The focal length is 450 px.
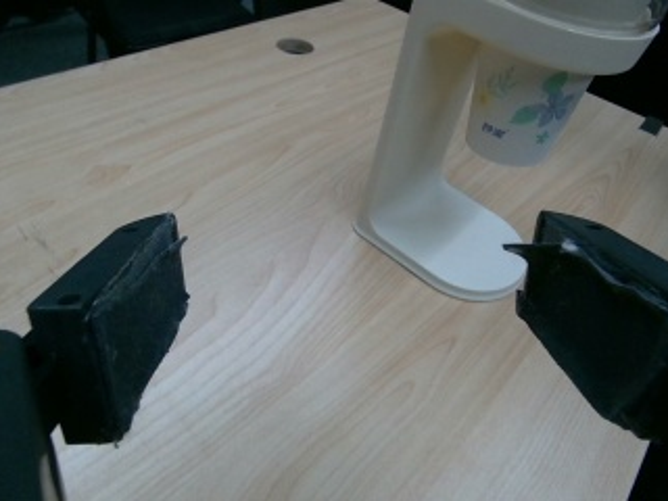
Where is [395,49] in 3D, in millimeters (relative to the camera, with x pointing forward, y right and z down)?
(629, 85, -279)

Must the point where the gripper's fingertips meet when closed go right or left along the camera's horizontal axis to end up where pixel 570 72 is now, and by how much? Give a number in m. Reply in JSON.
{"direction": "right", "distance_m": 0.114}

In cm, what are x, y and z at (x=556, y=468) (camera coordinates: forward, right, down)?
(26.0, 12.7, 12.5)

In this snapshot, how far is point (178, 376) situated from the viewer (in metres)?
0.264

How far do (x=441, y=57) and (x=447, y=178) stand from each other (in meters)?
0.169

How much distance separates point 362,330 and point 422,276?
69mm

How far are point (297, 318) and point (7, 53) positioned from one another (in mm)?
2094

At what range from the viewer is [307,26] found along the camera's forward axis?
0.643 metres

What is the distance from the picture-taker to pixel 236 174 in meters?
0.397

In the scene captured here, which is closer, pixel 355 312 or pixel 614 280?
pixel 614 280

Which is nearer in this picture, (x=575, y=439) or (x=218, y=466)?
(x=218, y=466)

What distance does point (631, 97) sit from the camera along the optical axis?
0.654 m

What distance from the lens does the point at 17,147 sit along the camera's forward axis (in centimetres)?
37.9

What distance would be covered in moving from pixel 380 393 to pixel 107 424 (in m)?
0.221

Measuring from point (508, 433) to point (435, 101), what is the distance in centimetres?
21.8

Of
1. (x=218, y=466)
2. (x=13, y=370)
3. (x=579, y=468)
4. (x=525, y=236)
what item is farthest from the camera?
(x=525, y=236)

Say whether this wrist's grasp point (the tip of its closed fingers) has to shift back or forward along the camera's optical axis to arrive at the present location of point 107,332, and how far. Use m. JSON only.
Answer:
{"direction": "back", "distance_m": 0.037}

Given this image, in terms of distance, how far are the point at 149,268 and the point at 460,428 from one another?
23.6 cm

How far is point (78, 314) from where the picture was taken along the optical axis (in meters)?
0.067

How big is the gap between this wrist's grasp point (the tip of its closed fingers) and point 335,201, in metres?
0.286

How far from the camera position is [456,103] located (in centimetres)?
33.3

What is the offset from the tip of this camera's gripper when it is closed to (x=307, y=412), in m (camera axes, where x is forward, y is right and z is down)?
(0.153, -0.017, 0.098)

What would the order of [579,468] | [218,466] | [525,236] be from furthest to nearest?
[525,236] → [579,468] → [218,466]

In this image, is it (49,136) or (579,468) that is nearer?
(579,468)

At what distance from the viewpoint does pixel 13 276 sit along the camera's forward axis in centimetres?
29.3

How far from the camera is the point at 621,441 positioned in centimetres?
27.7

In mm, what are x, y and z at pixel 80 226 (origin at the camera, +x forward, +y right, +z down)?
(330, -188, -18)
